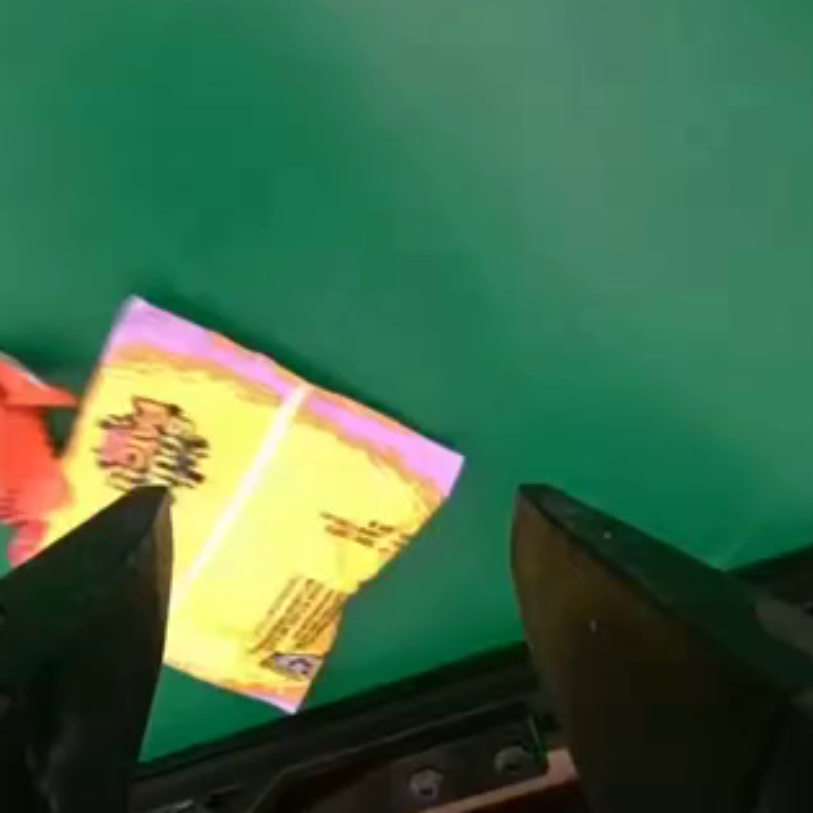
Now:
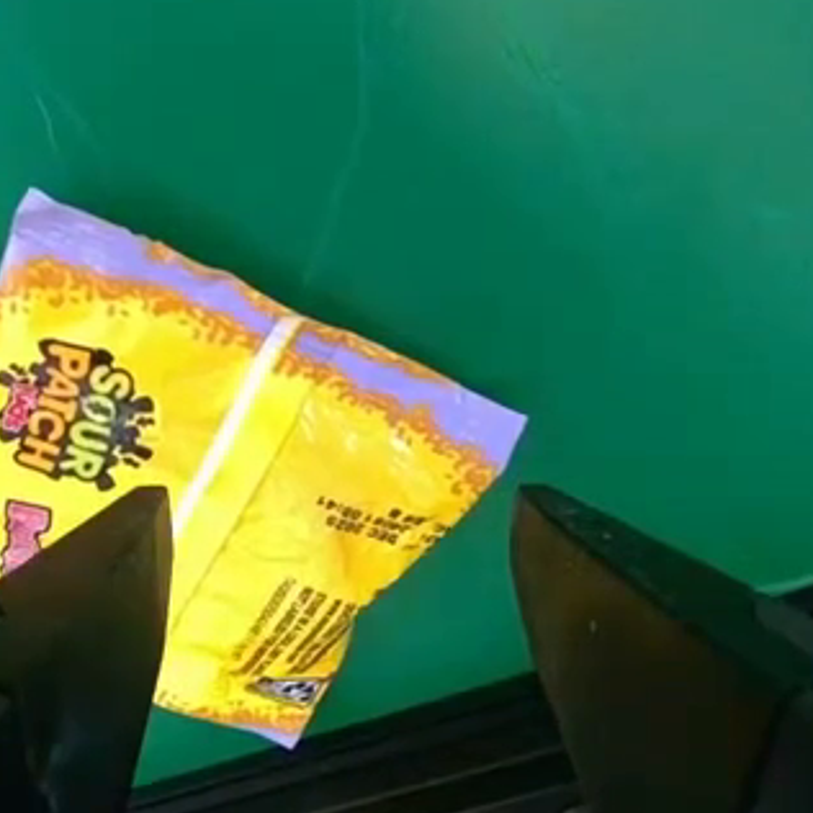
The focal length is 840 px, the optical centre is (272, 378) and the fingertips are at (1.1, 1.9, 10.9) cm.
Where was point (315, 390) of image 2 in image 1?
[319, 435]
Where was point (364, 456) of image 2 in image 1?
[351, 482]
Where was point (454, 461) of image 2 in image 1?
[413, 487]
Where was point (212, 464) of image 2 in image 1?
[246, 487]
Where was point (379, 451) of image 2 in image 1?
[362, 479]
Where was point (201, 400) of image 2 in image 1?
[240, 441]
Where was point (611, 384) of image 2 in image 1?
[522, 434]
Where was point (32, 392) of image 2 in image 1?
[123, 434]
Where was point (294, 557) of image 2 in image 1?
[301, 555]
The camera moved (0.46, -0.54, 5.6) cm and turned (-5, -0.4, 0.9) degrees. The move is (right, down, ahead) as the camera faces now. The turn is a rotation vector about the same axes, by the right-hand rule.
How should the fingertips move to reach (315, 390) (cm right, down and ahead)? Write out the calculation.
In image 1: (319, 435)
Lens distortion: small
With the camera's turn undone = (319, 435) rotated by (5, 0.4, -0.9) degrees = (325, 361)
Shift in y = 361 - 390 = -29 px
Pixels from centre = 361 - 378 = -17 px
Depth = (focal length * move down - pixels from centre * move ahead) / shift = (840 * (-0.54) - (-17) * 5.6) / (-29) = (-453.6 - (-95.2)) / (-29) = -358.4 / (-29) = 12.4 cm
Right of the camera = (x - centre x) * depth / focal length = (315 - 272) * 12.4 / 840 = 0.6 cm
Down from the camera = (y - centre y) * depth / focal length = (390 - 378) * 12.4 / 840 = 0.2 cm
From the fingertips = (right, down, depth) - fingertips = (0.6, 0.2, 12.4) - (1.1, 1.9, 10.9) = (-0.5, -1.7, 1.5) cm
Between the fingers? no
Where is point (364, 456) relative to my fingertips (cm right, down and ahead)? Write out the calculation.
In image 1: (351, 482)
Lens distortion: small
With the camera's turn undone = (351, 482) rotated by (5, 0.4, -0.9) degrees = (357, 407)
Shift in y = 407 - 456 = -49 px
Pixels from centre = 407 - 378 = 29 px
Depth = (focal length * move down - pixels from centre * move ahead) / shift = (840 * (-0.54) - 29 * 5.6) / (-49) = (-453.6 - 162.4) / (-49) = -616 / (-49) = 12.6 cm
Right of the camera = (x - centre x) * depth / focal length = (364 - 272) * 12.6 / 840 = 1.4 cm
Down from the camera = (y - centre y) * depth / focal length = (456 - 378) * 12.6 / 840 = 1.2 cm
From the fingertips = (right, down, depth) - fingertips = (1.4, 1.2, 12.6) - (1.1, 1.9, 10.9) = (0.3, -0.7, 1.7) cm
Between the fingers? no
